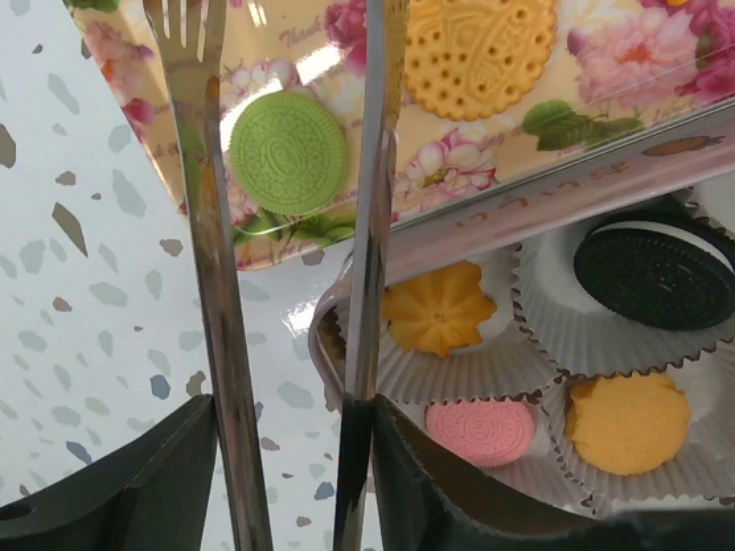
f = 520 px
Input: Hey, how would you shift the pink cookie located at x=489, y=432 so it ends up where the floral tray located at x=633, y=65 is? Use the camera's left/right, up/down and forward/back.
A) 2.5 centimeters left / 12.5 centimeters up / 6.0 centimeters back
B) 2.5 centimeters left / 12.5 centimeters down / 6.0 centimeters back
C) 2.5 centimeters right / 12.5 centimeters up / 6.0 centimeters back
D) 2.5 centimeters right / 12.5 centimeters down / 6.0 centimeters back
Output: C
Input: in this photo, which way does the black sandwich cookie located at x=660, y=270 have to slide to end up at the flower-shaped orange cookie located at x=436, y=309: right or left?
A) left
B) right
Output: A
Input: With the black sandwich cookie located at x=660, y=270 as the fixed target, is the pink cookie located at x=489, y=432 moved down or up in the image?
A) up
B) down
Output: A
Input: Vertical direction only, in the image: which way is the flower-shaped orange cookie located at x=436, y=309 from the pink cookie located at x=489, y=432, up or down?
A) up
B) down
Output: A
